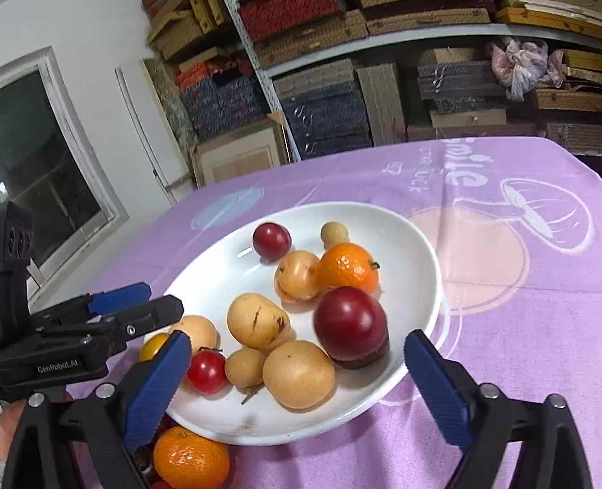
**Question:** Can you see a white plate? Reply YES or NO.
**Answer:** YES

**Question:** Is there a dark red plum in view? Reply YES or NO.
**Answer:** YES

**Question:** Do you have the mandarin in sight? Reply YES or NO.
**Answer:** YES

